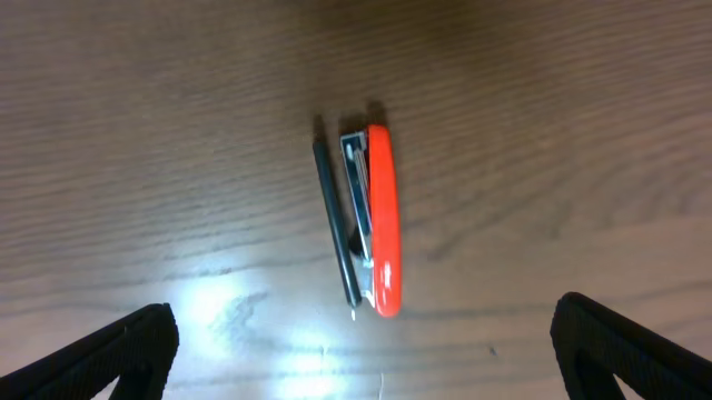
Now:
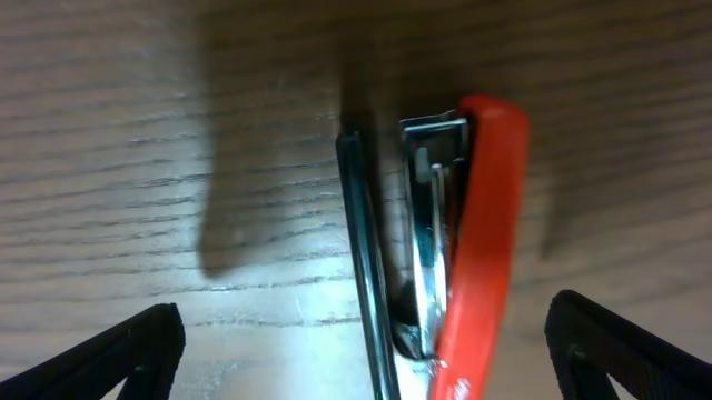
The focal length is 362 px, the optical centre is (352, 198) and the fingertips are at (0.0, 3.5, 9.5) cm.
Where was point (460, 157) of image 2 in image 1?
[365, 147]
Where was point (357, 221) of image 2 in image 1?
[324, 184]
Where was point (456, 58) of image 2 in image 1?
[361, 110]
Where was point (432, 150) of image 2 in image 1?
[353, 144]
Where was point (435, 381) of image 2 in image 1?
[373, 270]
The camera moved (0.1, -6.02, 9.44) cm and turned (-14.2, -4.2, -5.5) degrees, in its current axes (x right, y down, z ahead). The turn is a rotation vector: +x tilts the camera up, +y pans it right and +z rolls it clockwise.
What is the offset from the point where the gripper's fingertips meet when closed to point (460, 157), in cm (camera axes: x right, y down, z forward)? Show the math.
Match in image 1: (365, 147)
Lens distortion: small
Without the rotation = (365, 147) rotated by (14.2, 4.2, 5.5) degrees = (403, 53)
Disparity in y = 53 − 157 = -104 px
Pixels from centre = 53 − 198 = -145 px
Depth = (focal length × move down − pixels from centre × move ahead) ÷ disparity = (362 × (-6.02) − (-145) × 9.44) ÷ (-104) = (-2179.24 − (-1368.8)) ÷ (-104) = -810.44 ÷ (-104) = 7.8 cm
Right of the camera = (x − centre x) × depth ÷ focal length = (460 − 352) × 7.8 ÷ 362 = 2.3 cm
Down from the camera = (y − centre y) × depth ÷ focal length = (157 − 198) × 7.8 ÷ 362 = -0.9 cm
Offset = (right, down, depth) − fingertips = (2.3, -0.9, 7.8) − (0.0, 3.5, 9.5) = (2.3, -4.4, -1.7) cm
Would closing now pinch that exact spot? no
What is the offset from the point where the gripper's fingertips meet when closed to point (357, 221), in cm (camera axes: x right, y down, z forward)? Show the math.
Match in image 1: (324, 184)
Lens distortion: small
Without the rotation = (324, 184) rotated by (14.2, 4.2, 5.5) degrees = (356, 90)
Disparity in y = 90 − 221 = -131 px
Pixels from centre = 90 − 198 = -108 px
Depth = (focal length × move down − pixels from centre × move ahead) ÷ disparity = (362 × (-6.02) − (-108) × 9.44) ÷ (-131) = (-2179.24 − (-1019.52)) ÷ (-131) = -1159.72 ÷ (-131) = 8.9 cm
Right of the camera = (x − centre x) × depth ÷ focal length = (357 − 352) × 8.9 ÷ 362 = 0.1 cm
Down from the camera = (y − centre y) × depth ÷ focal length = (221 − 198) × 8.9 ÷ 362 = 0.6 cm
Offset = (right, down, depth) − fingertips = (0.1, 0.6, 8.9) − (0.0, 3.5, 9.5) = (0.1, -2.9, -0.6) cm
Would closing now pinch that exact spot? no
